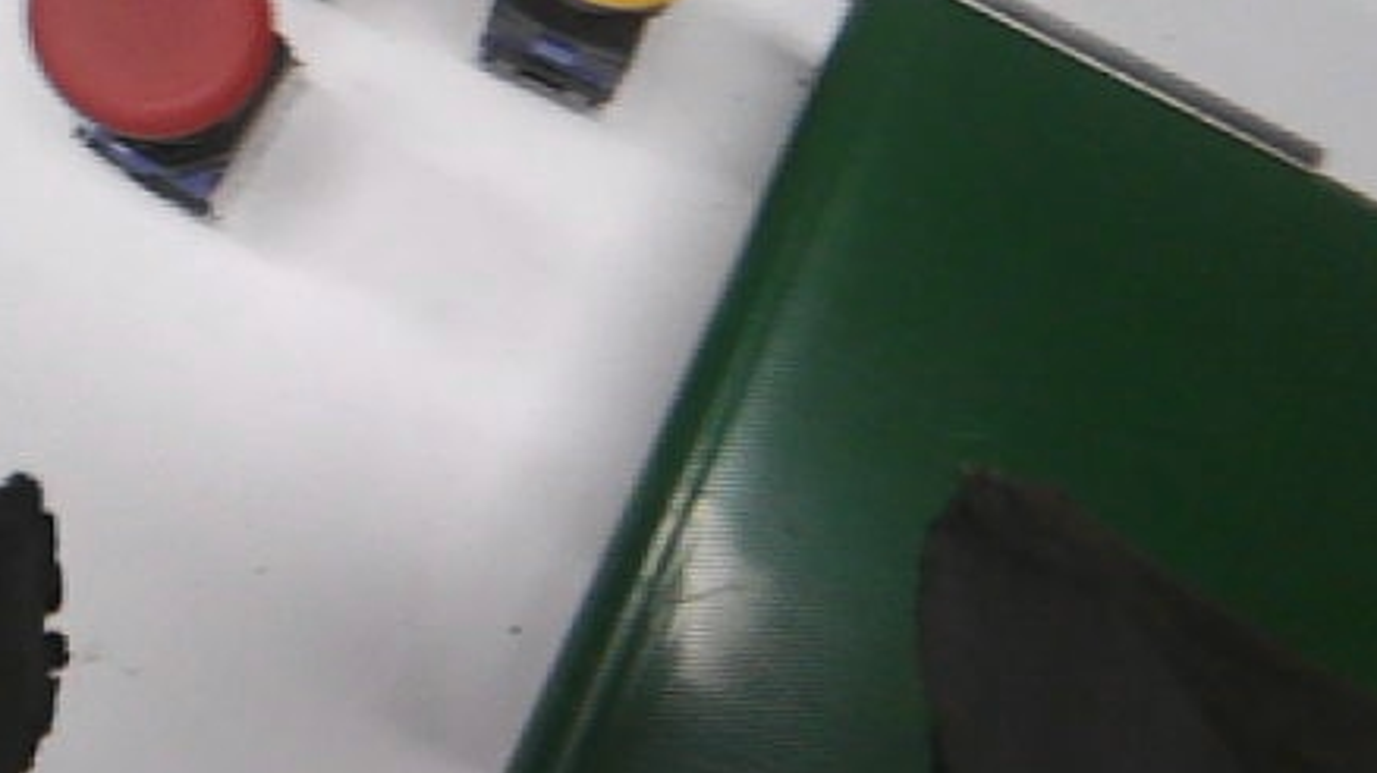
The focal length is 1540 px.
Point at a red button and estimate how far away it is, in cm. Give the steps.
Location: (152, 14)
Edge pixels: (29, 20), (268, 20)
Size in pixels = 268 - 29 = 239 px
Actual size ~ 3.7 cm
Distance from the camera = focal length * actual size / size in pixels = 1540 * 3.7 / 239 = 23.8 cm
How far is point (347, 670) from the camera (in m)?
0.303
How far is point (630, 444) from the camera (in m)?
0.314
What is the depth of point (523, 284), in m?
0.318
